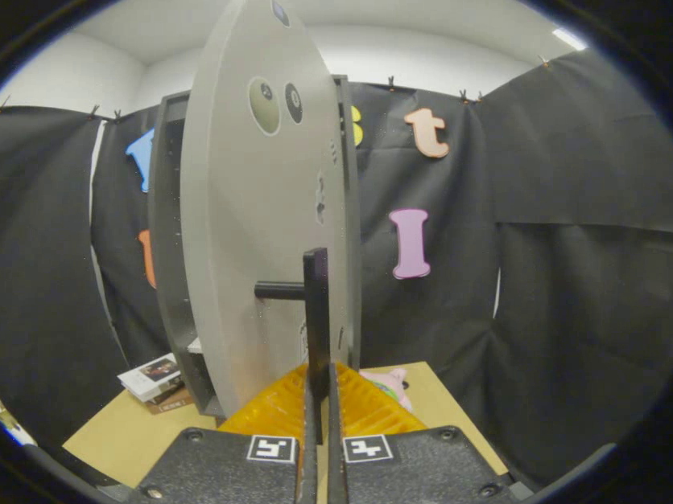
> Is the spot at (502, 355) at less than 20 inches from the camera?
a: No
b: Yes
a
> Is the distance from the camera to the spot at (121, 259) greater than the distance to the spot at (454, 138)?
a: Yes
b: No
b
> Based on this photo, what's the distance between the spot at (426, 329) and the spot at (121, 259)?
a: 223.4 inches
b: 106.7 inches
c: 51.0 inches
d: 24.3 inches
c
> Find out if the spot at (388, 181) is farther than 20 inches from the camera
a: Yes
b: No
a
